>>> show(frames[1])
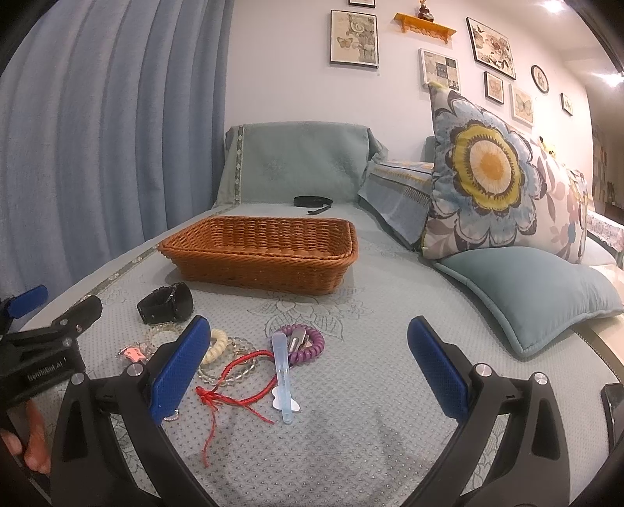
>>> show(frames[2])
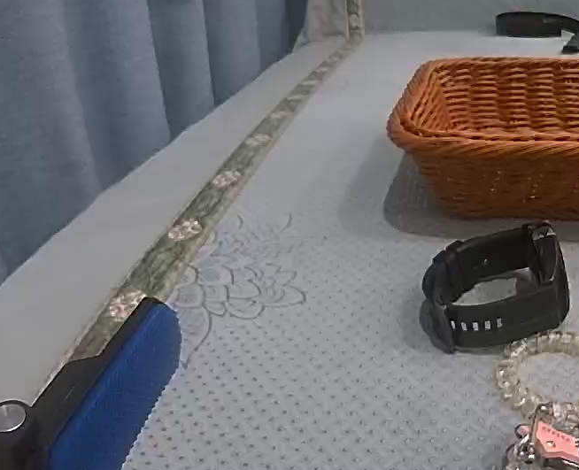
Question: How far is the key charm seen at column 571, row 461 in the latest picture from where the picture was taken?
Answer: The camera is 5.8 inches from the key charm seen at column 571, row 461 in the latest picture.

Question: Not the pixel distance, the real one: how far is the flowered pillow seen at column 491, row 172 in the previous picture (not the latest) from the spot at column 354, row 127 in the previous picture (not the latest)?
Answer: Roughly 39.2 inches.

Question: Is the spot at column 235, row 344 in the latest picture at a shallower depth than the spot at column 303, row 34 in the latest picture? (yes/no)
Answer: yes

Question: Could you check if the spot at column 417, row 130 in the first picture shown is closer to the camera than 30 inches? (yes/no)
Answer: no

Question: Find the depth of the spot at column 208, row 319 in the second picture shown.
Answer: Roughly 11.0 inches from the viewpoint.

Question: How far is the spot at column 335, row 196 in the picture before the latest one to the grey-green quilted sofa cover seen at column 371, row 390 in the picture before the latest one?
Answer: Around 43.2 inches.

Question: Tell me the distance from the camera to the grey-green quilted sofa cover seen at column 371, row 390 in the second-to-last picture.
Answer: Estimated at 6.8 inches.

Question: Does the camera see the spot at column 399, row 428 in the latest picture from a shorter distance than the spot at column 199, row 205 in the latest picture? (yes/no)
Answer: yes

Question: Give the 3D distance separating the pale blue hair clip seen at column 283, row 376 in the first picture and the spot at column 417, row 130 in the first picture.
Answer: That's roughly 61.2 inches.

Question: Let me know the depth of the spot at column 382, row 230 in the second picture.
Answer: It's 12.8 inches away.

